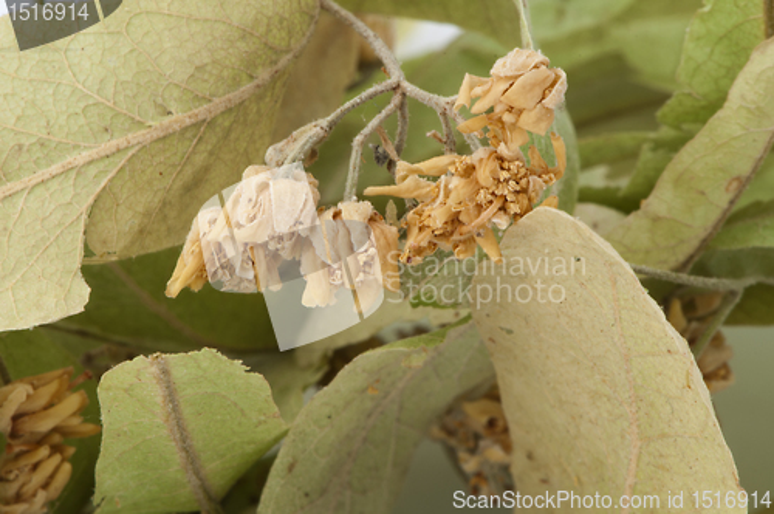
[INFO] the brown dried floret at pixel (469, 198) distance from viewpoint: 0.064 m
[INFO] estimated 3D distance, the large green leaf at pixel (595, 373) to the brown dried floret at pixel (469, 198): 0.014 m
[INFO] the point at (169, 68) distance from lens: 0.070 m
